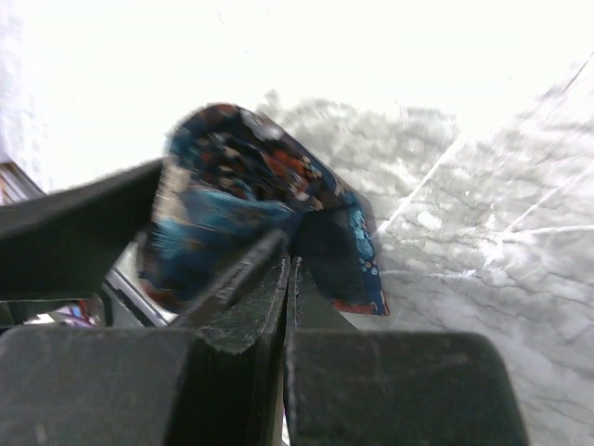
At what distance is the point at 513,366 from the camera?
0.468 feet

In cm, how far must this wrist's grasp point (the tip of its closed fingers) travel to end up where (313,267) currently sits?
3.1

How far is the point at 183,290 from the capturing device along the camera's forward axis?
15.3cm

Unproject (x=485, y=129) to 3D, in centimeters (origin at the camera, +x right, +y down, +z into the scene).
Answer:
(6.4, -3.2, 12.8)

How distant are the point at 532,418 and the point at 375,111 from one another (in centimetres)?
13.8

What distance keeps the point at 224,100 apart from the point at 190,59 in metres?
0.038

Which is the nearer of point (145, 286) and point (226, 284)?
point (226, 284)

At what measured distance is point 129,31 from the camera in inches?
10.07

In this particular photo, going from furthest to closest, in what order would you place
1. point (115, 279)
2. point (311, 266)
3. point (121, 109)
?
1. point (115, 279)
2. point (121, 109)
3. point (311, 266)

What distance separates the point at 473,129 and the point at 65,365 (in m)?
0.136

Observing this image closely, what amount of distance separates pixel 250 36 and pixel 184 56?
60mm

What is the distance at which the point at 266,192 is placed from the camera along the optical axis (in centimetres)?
17.2

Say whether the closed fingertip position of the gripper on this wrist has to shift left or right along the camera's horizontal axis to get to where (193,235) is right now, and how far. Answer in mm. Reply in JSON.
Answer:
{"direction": "left", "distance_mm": 37}

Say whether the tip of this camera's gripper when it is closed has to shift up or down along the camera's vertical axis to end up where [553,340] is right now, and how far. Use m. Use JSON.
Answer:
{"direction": "down", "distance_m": 0.025}

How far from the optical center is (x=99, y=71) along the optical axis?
29.9 cm

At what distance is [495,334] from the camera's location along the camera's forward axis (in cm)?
14.4

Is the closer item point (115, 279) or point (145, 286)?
point (145, 286)

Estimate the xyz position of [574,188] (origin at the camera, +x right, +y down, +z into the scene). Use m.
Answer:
(0.087, -0.010, 0.116)

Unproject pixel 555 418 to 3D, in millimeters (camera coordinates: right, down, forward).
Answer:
(96, 75, 137)

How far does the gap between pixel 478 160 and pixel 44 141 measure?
1.618ft

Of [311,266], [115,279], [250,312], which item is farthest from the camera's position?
[115,279]

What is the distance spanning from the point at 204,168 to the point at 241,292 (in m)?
0.063

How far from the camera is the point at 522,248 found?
5.10 inches

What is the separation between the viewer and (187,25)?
214mm

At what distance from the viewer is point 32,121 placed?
447mm

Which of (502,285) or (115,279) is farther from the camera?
(115,279)

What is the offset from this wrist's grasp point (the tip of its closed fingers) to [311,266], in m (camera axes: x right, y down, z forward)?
(0.009, 0.004, 0.029)
